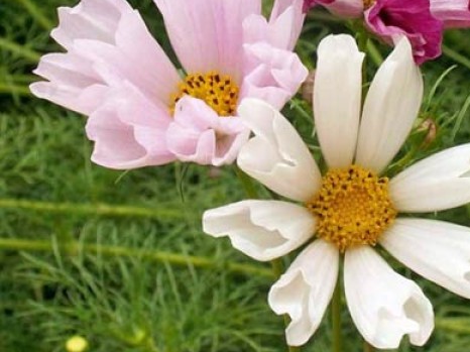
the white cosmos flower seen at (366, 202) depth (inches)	13
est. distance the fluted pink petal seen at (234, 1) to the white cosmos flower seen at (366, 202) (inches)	2
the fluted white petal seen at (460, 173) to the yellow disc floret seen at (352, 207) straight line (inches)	1
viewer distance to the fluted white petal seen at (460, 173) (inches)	12
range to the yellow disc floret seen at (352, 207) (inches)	12
